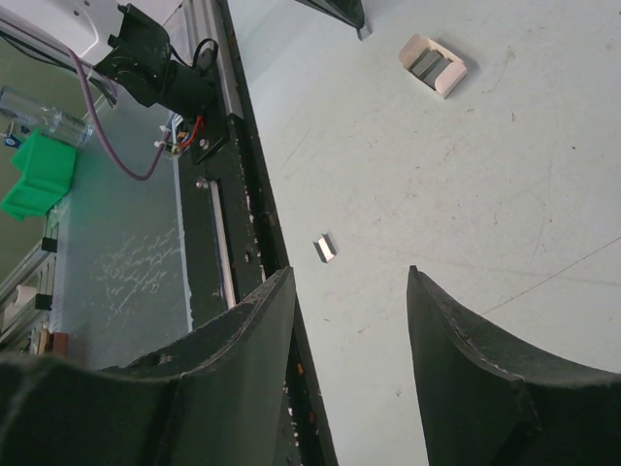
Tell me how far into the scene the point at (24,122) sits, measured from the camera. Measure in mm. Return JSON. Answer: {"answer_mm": 876}
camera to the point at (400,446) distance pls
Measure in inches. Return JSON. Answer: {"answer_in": 11.6}
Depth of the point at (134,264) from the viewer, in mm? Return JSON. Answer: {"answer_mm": 626}
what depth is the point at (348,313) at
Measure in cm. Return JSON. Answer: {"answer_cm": 35.9}
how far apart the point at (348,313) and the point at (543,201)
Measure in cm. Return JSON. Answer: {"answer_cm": 17.8}
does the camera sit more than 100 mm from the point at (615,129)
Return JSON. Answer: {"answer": true}
